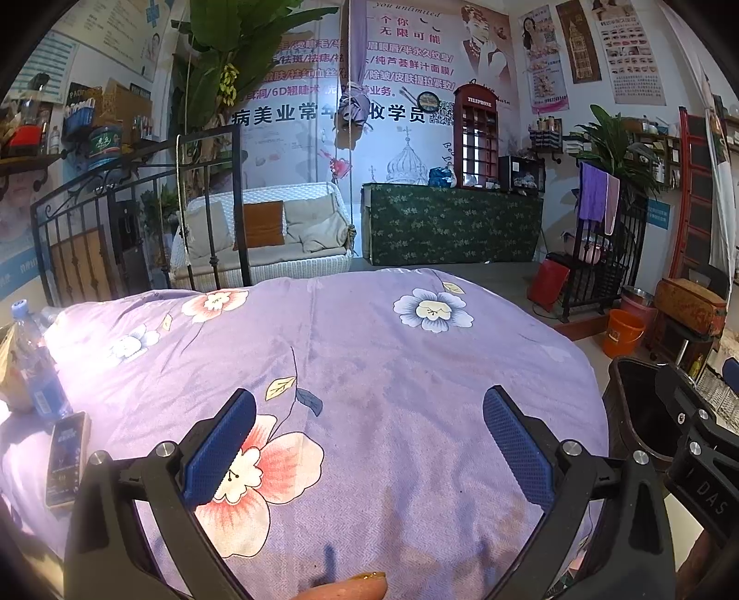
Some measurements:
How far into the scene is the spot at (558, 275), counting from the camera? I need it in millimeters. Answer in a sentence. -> Along the camera's viewing axis, the spot at (558, 275) is 1584 millimeters out.
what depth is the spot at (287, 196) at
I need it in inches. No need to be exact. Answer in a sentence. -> The spot at (287, 196) lies at roughly 74 inches from the camera.
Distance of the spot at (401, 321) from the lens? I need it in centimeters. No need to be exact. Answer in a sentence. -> The estimated depth of the spot at (401, 321) from the camera is 50 centimeters.
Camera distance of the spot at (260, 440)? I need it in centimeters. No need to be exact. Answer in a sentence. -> The range from the camera to the spot at (260, 440) is 25 centimeters.
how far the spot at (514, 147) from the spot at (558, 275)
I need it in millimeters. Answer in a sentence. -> The real-world distance between the spot at (514, 147) and the spot at (558, 275) is approximately 2092 millimeters.
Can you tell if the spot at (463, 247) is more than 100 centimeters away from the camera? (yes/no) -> yes
